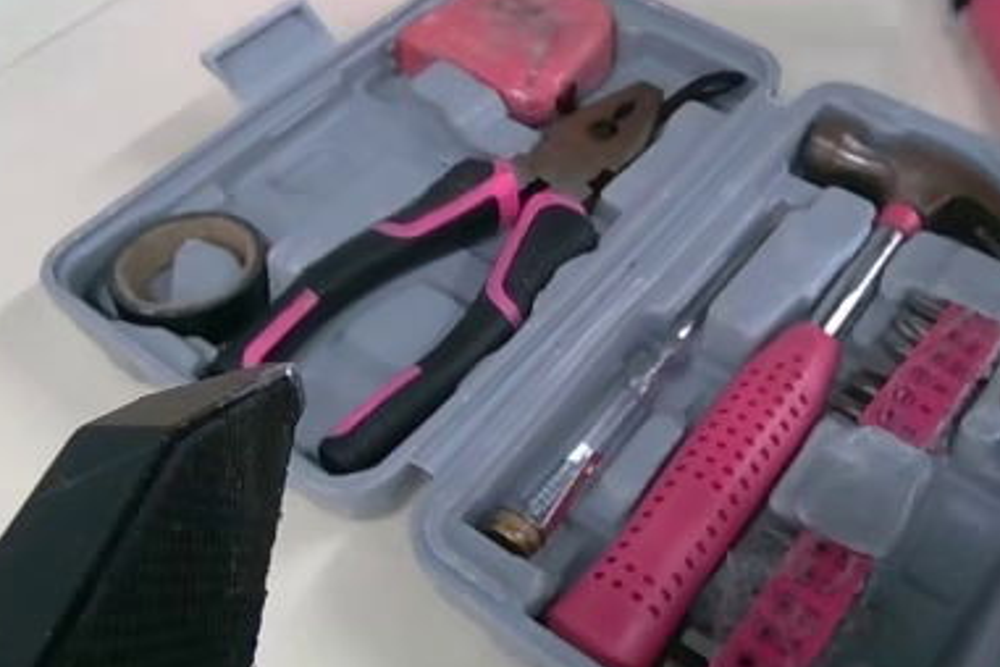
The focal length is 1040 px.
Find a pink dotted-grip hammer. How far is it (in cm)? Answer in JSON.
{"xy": [620, 610], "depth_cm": 21.8}
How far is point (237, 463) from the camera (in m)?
0.084
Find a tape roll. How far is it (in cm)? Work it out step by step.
Pixel: (211, 319)
Opposite edges: (116, 254), (269, 289)
Span in pixels = sqrt((269 - 116)^2 + (289 - 254)^2) = 157 px
Real span ≈ 4.5 cm
Distance from the camera = focal length * real span / span in pixels = 1040 * 4.5 / 157 = 29.8 cm
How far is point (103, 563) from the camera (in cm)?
6.3
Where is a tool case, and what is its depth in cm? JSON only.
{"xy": [334, 137], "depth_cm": 32.6}
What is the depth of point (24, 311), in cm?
29.1
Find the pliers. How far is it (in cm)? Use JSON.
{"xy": [539, 195], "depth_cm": 29.4}
